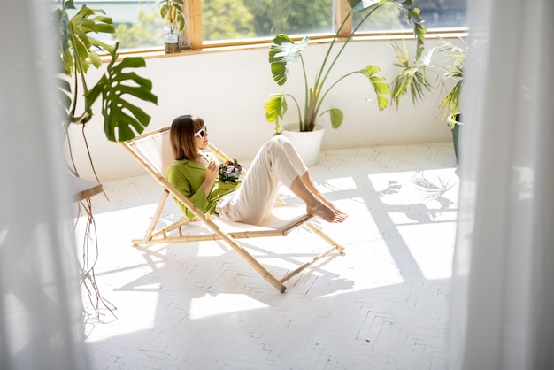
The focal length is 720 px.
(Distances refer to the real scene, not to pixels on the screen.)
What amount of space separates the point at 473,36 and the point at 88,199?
203 cm

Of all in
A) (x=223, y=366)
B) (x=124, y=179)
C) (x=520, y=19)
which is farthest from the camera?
(x=124, y=179)

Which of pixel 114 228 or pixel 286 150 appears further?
pixel 114 228

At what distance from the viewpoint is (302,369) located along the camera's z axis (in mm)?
3314

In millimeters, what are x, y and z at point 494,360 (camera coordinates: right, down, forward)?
(843, 681, 2795)

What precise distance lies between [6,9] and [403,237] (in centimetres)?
317

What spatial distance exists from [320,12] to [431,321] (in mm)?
3552

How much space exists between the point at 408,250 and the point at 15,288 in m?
2.72

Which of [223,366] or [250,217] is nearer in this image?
[223,366]

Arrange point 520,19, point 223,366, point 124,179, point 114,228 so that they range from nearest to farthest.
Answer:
point 520,19
point 223,366
point 114,228
point 124,179

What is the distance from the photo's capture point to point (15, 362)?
2518mm

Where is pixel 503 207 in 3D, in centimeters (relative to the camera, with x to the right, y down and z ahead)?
(82, 8, 260)

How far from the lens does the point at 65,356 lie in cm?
251

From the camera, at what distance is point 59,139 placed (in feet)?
7.73

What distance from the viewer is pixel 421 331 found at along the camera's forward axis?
361 cm

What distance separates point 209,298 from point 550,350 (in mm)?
1895

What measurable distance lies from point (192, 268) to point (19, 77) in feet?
7.67

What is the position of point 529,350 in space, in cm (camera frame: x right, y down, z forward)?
(97, 64, 277)

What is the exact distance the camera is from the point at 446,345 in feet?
9.40

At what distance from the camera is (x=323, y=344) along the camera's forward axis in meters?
3.51

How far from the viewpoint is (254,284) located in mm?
4191

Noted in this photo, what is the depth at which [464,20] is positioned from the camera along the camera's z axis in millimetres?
6582

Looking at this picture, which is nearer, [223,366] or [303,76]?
[223,366]
